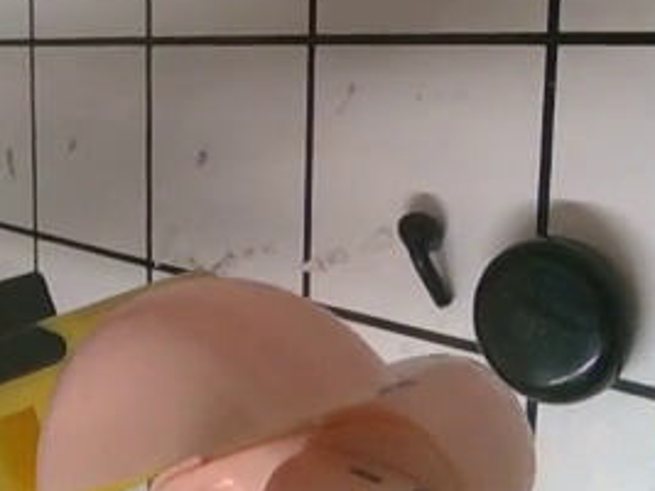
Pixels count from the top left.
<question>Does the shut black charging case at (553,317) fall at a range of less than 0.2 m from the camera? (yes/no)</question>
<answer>No</answer>
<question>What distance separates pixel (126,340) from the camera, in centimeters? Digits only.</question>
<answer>10.1</answer>
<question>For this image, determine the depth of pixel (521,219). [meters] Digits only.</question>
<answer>0.305</answer>
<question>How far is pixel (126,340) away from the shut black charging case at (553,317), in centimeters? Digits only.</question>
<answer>20.0</answer>
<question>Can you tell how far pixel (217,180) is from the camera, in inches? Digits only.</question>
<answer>15.9</answer>
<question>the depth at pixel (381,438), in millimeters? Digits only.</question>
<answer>99</answer>
